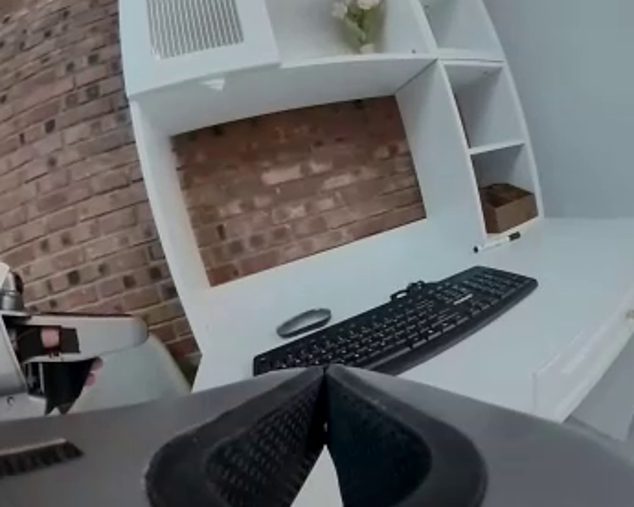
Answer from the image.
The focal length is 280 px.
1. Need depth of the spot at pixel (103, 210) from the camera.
69.1 cm
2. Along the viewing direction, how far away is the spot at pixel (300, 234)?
84.7 cm
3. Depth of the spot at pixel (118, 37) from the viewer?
62.2 cm
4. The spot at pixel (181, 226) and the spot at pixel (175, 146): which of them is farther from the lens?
The spot at pixel (175, 146)
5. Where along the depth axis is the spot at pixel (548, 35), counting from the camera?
47.9 cm
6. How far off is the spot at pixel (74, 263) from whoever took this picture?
68.3 cm
